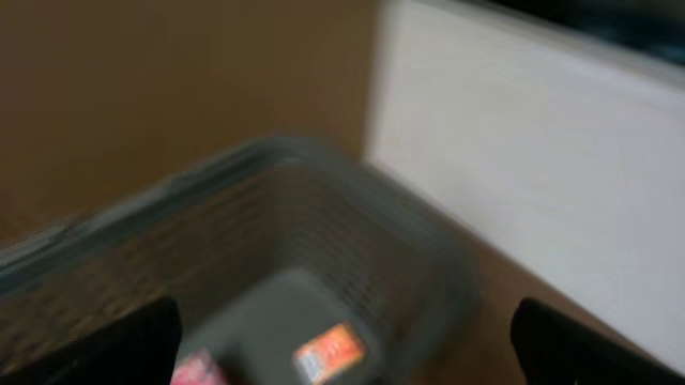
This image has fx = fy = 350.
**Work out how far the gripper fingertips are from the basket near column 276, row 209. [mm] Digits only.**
414

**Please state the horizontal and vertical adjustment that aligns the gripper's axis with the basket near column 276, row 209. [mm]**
97 to the left; 168 down

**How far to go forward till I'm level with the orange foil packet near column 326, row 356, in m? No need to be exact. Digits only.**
0.24

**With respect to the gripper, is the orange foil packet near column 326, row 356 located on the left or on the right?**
left

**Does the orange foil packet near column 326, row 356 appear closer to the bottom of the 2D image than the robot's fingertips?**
yes

